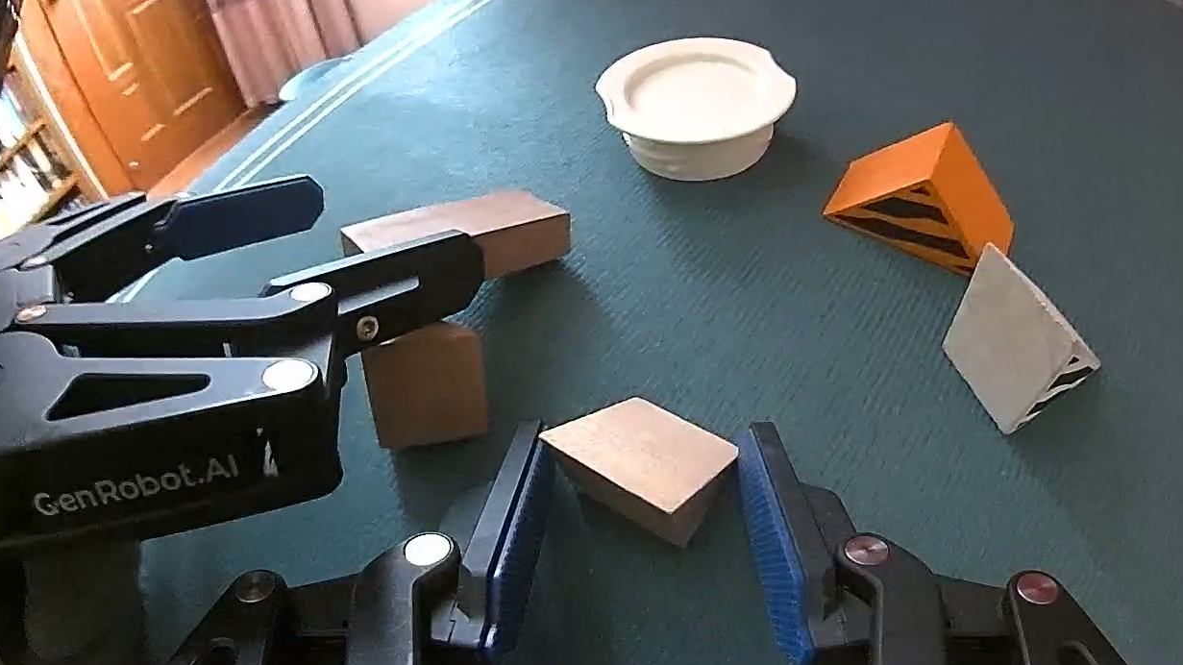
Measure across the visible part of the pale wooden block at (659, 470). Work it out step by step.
True span ≈ 3.2 cm
Opposite edges: (569, 421), (711, 498)
Span in the image = √((711 − 569)² + (498 − 421)²) = 162 px
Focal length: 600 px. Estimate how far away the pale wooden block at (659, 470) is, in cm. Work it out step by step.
Distance = focal length × true span / span in the image = 600 × 3.2 / 162 = 11.9 cm
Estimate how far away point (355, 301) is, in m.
0.11
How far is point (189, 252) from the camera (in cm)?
13.9
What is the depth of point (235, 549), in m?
0.12
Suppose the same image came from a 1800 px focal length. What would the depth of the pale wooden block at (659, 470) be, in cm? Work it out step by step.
Distance = focal length × true span / span in the image = 1800 × 3.2 / 162 = 35.6 cm
